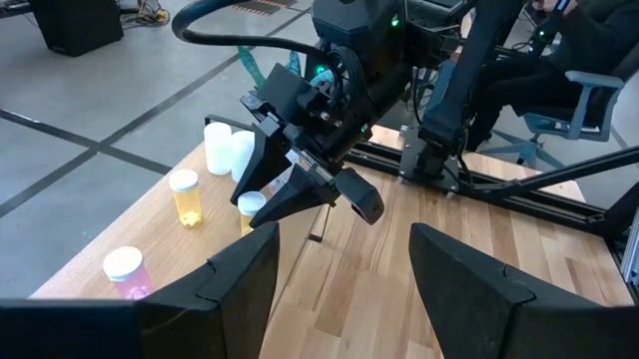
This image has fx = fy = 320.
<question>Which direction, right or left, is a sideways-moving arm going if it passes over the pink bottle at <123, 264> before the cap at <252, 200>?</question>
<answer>right</answer>
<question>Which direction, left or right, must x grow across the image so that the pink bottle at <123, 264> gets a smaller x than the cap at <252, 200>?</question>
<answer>right</answer>
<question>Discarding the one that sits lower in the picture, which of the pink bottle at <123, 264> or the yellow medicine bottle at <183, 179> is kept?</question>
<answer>the yellow medicine bottle</answer>
